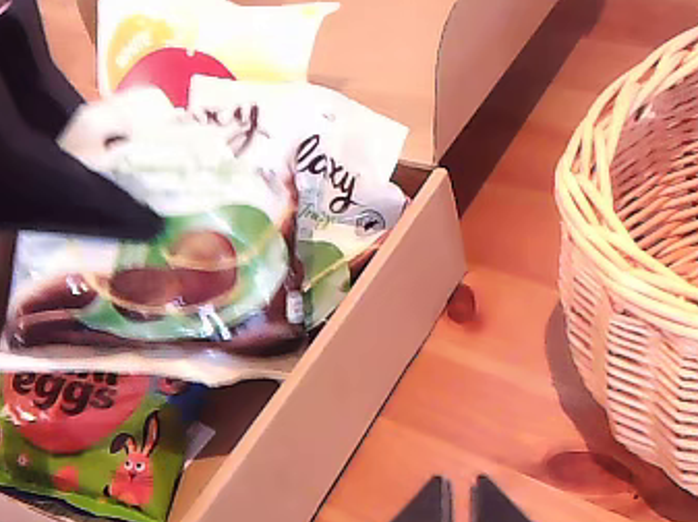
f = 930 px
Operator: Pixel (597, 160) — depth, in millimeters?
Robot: 314 mm.
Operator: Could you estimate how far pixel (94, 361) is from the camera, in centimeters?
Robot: 34.7 cm.
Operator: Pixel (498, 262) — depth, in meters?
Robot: 0.449 m.
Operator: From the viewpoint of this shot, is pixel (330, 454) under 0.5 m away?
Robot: Yes.
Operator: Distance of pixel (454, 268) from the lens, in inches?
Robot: 17.1 in.
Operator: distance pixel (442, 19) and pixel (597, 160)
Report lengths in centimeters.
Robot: 21.8 cm.
